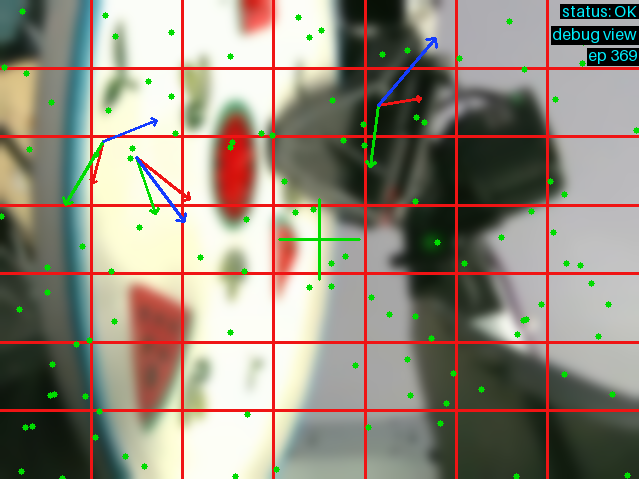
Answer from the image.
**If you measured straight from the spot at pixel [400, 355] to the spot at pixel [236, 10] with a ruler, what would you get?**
79cm

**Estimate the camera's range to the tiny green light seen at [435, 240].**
36cm

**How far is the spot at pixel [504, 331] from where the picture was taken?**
40cm

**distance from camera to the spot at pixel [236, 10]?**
15cm

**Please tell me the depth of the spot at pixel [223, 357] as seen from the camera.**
17cm

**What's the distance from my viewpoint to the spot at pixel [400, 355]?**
89cm

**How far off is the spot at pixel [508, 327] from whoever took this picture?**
40cm

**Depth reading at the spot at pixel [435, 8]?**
31cm

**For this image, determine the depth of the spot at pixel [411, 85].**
27cm

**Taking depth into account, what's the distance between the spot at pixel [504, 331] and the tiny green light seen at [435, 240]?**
9cm

